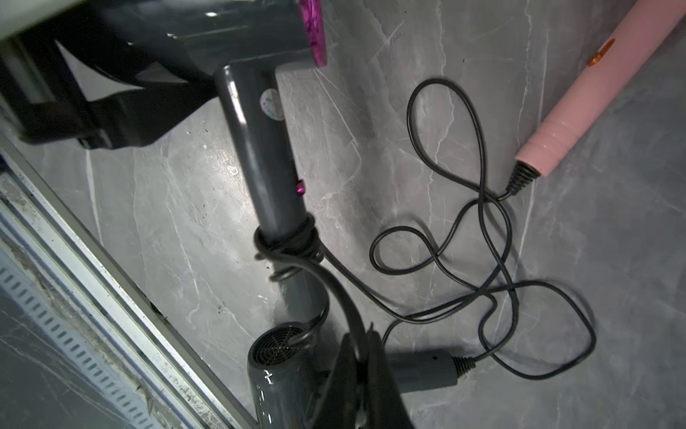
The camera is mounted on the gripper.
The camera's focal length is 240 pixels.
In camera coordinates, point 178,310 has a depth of 31 centimeters.
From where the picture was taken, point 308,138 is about 26 centimeters away.
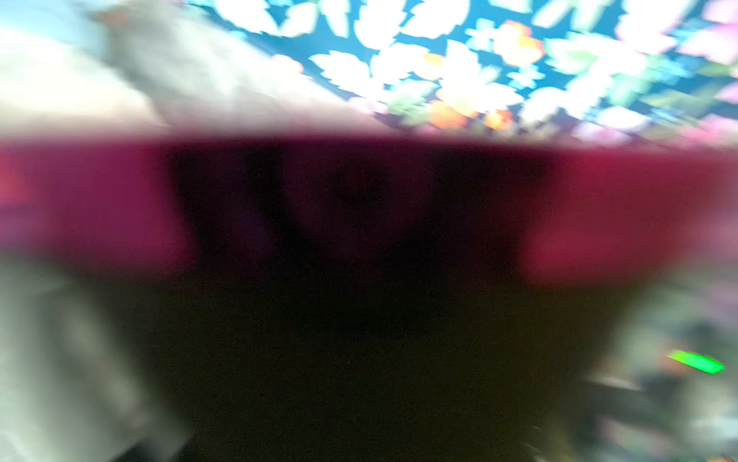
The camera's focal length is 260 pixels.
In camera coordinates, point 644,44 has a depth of 33 centimeters.
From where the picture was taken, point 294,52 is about 36 centimeters away.
